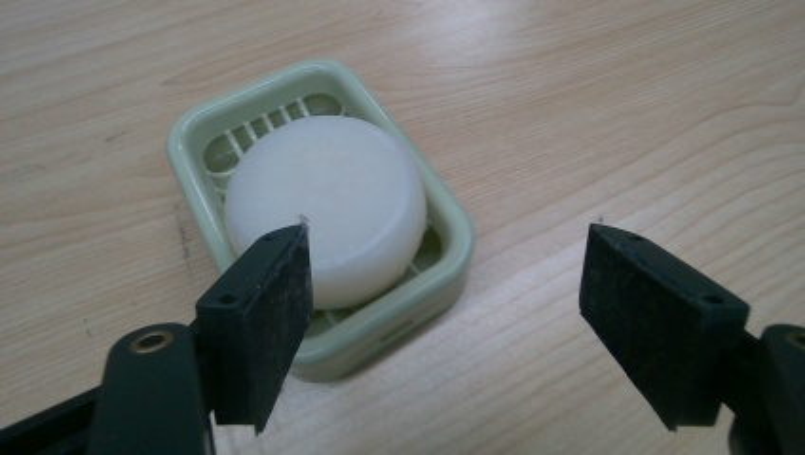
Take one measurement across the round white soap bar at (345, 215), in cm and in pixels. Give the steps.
Physical span ≈ 6.8 cm
Edge pixels: (249, 148), (409, 260)
Apparent span = √((409 - 249)² + (260 - 148)²) = 195 px
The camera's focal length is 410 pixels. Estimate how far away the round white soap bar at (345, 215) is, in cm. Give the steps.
Distance from the camera = focal length · physical span / apparent span = 410 · 6.8 / 195 = 14.3 cm
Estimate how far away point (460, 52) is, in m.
0.232
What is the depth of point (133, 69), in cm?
22.5
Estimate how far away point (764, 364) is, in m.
0.060
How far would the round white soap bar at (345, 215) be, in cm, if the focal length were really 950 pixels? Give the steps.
Distance from the camera = focal length · physical span / apparent span = 950 · 6.8 / 195 = 33.1 cm
